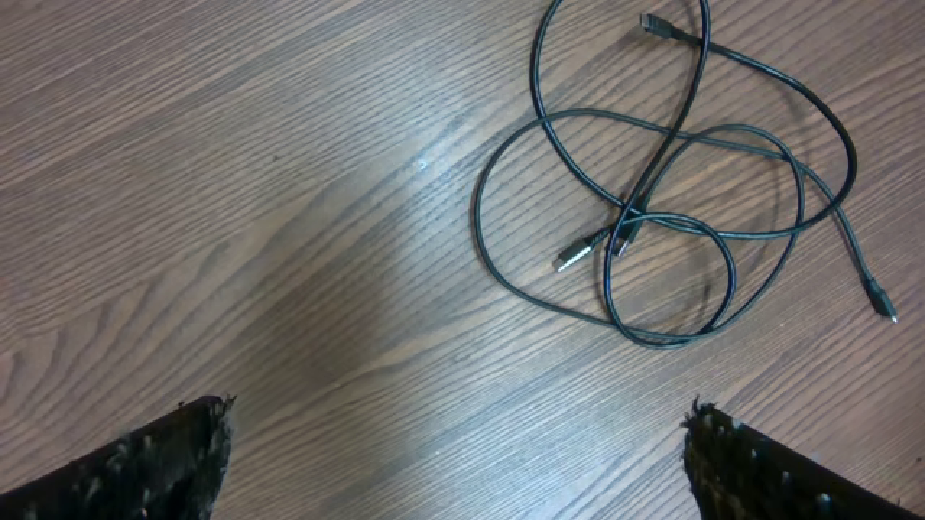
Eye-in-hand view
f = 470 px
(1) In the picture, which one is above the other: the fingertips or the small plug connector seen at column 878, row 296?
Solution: the small plug connector seen at column 878, row 296
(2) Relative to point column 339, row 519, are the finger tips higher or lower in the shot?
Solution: higher
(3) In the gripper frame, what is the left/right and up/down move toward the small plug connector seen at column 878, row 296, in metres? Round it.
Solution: right 0.33 metres and down 0.12 metres
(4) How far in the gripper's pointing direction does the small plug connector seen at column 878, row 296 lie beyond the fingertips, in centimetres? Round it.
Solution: 25 centimetres
